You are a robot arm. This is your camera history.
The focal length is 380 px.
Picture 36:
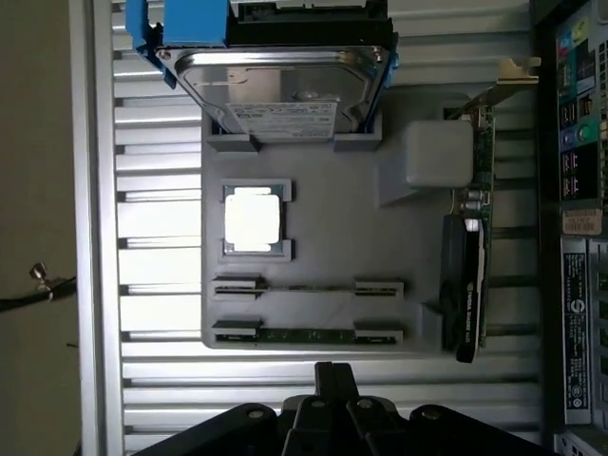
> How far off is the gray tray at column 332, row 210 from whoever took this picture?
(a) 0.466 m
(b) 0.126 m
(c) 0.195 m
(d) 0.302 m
d
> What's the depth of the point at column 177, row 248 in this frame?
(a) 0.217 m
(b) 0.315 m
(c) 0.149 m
b
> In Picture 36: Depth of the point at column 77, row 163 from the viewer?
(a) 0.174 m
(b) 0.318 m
b
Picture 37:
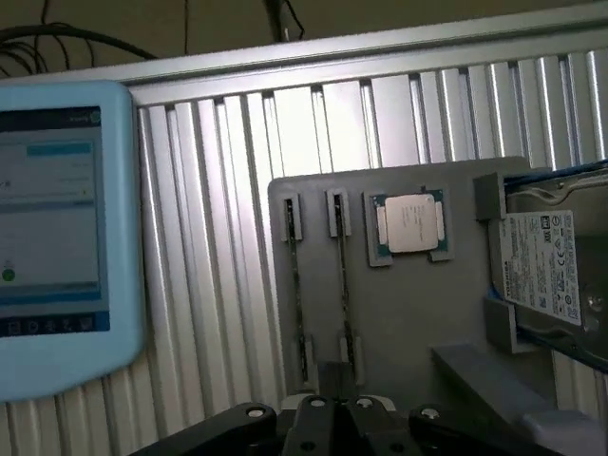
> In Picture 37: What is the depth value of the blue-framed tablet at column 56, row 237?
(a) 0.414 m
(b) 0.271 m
b
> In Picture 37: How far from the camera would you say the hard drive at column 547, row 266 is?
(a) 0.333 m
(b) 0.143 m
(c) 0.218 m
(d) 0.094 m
c
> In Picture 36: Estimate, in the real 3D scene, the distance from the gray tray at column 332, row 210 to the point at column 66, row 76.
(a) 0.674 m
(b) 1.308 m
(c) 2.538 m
b
